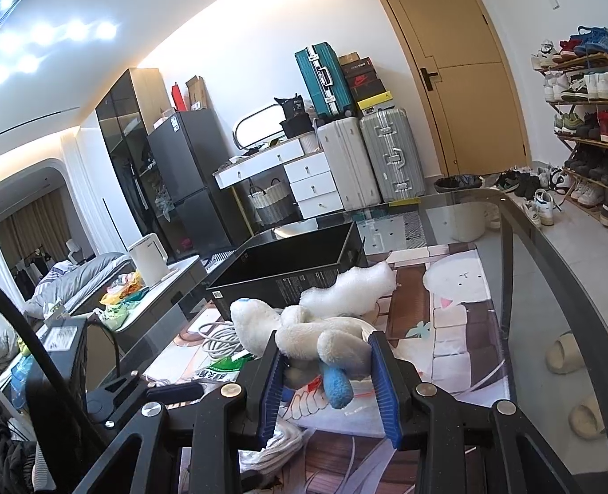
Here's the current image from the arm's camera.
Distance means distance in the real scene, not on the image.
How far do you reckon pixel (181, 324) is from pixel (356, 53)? 2.21 meters
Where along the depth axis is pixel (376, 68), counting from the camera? 1.92 meters
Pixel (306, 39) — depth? 1.93 meters
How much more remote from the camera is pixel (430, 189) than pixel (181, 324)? 1.56 meters
